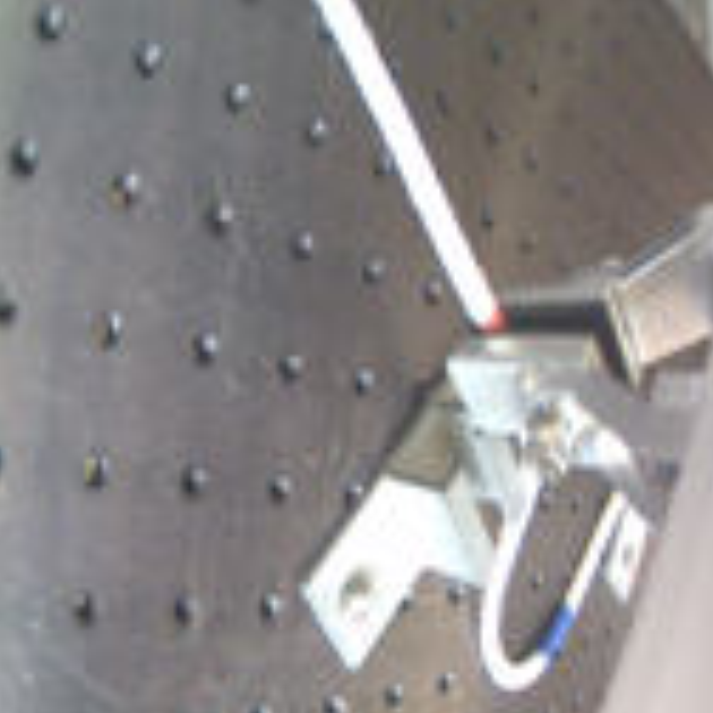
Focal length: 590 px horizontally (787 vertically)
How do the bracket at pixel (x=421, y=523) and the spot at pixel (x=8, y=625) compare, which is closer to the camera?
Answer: The spot at pixel (x=8, y=625).
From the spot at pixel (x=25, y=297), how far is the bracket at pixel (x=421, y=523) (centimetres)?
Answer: Approximately 11.4 cm.
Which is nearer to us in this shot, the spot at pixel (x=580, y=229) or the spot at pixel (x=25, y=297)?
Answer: The spot at pixel (x=25, y=297).
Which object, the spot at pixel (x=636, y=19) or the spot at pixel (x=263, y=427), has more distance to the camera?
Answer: The spot at pixel (x=636, y=19).
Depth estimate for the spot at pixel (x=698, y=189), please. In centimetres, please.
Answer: Approximately 33.9 cm.
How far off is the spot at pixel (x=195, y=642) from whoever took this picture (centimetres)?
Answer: Approximately 13.8 cm.
